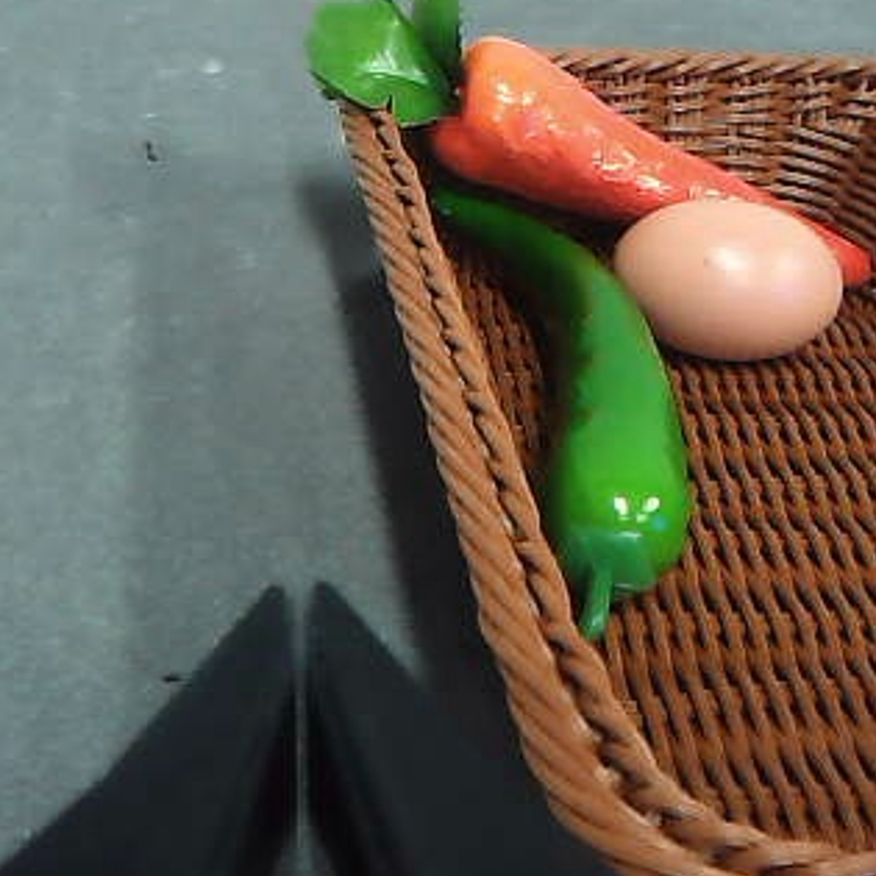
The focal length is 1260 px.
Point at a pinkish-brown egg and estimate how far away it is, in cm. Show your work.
Pixel: (735, 279)
Endpoints: (621, 279), (841, 279)
Apparent span = 841 − 621 = 220 px
True span ≈ 5.8 cm
Depth = focal length × true span / apparent span = 1260 × 5.8 / 220 = 33.2 cm
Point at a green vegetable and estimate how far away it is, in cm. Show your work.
Pixel: (376, 57)
Endpoints: (325, 2), (459, 29)
Apparent span = √((459 − 325)² + (29 − 2)²) = 137 px
True span ≈ 4.0 cm
Depth = focal length × true span / apparent span = 1260 × 4.0 / 137 = 36.8 cm
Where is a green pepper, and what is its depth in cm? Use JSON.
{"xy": [618, 501], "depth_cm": 25.7}
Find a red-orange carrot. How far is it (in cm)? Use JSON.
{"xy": [532, 132], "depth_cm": 35.6}
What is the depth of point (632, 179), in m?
0.361
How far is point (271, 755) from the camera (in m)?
0.097
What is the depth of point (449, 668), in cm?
27.0
